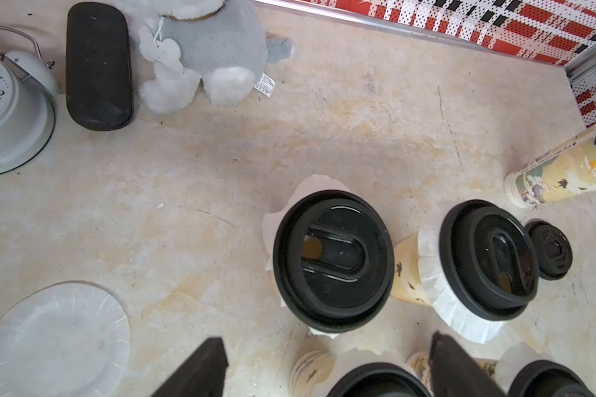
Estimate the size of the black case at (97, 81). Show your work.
Real span: about 15.9 cm
Opposite edges: (93, 2), (101, 130)
Span in pixels = sqrt((101 - 93)^2 + (130 - 2)^2) = 128 px
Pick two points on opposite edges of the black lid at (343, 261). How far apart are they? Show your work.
Real span: about 8.0 cm
Opposite edges: (273, 261), (393, 261)
Span in pixels = 393 - 273 = 120 px
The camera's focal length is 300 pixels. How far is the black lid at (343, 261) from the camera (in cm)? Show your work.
Depth = focal length * real span / span in pixels = 300 * 8.0 / 120 = 20.0 cm
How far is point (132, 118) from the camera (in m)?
0.358
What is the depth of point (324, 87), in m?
0.466
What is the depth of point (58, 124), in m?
0.339
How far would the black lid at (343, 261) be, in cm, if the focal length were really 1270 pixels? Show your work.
Depth = focal length * real span / span in pixels = 1270 * 8.0 / 120 = 84.7 cm
